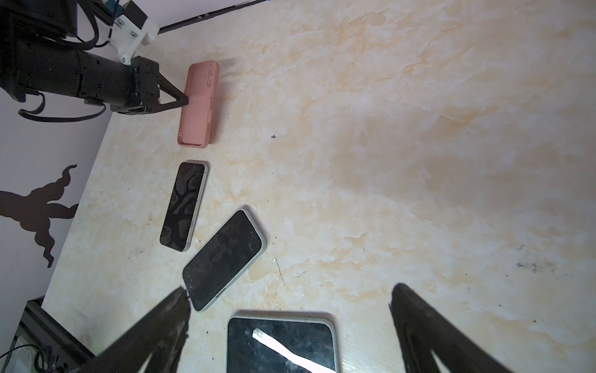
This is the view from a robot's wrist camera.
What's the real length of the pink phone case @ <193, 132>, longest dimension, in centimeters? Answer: approx. 14.9 cm
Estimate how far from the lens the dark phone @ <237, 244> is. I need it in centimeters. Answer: approx. 31.2 cm
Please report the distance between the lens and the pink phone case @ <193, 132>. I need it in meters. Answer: approx. 0.379 m
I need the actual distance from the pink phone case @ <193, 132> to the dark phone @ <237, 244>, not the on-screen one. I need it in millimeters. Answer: approx. 205 mm
